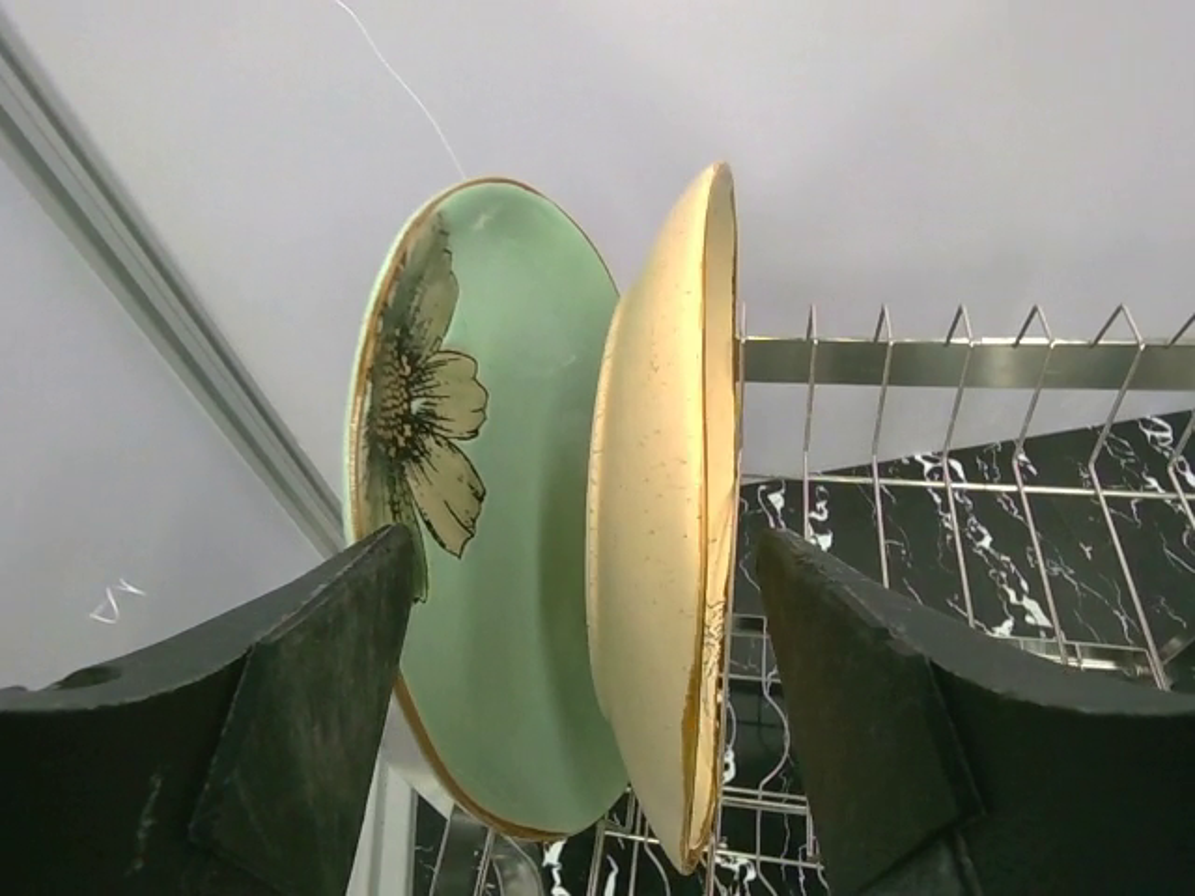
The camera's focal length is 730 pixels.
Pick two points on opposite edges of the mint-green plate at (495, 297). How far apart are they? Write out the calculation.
Actual size ≈ 16.6 cm
Edges: (477, 180), (489, 824)
Size in pixels = √((489 − 477)² + (824 − 180)²) = 644 px
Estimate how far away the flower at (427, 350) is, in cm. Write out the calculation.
Actual size ≈ 9.4 cm
Edges: (419, 594), (433, 215)
Size in pixels = √((433 − 419)² + (594 − 215)²) = 379 px
Depth = focal length × actual size / size in pixels = 730 × 9.4 / 379 = 18.1 cm
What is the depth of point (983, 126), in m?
0.453
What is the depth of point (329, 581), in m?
0.110
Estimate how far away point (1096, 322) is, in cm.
60.2
